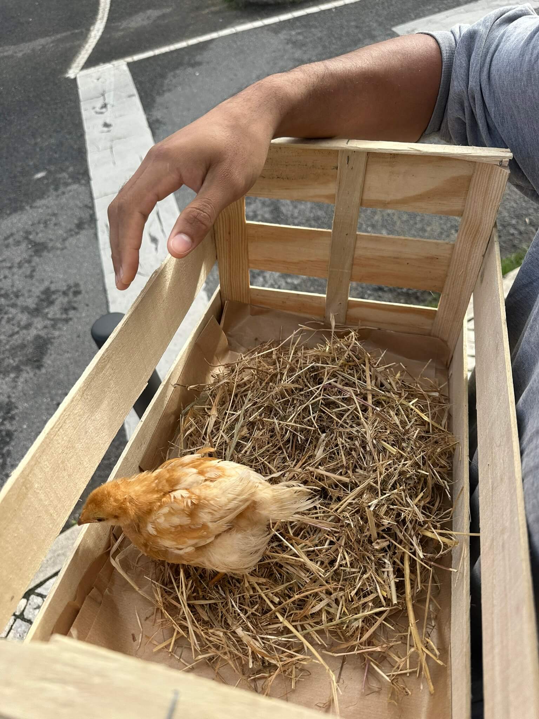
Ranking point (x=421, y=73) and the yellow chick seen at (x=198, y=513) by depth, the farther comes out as point (x=421, y=73).
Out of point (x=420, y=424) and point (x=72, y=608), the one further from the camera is point (x=420, y=424).
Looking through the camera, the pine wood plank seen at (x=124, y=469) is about fifty-six centimetres away.
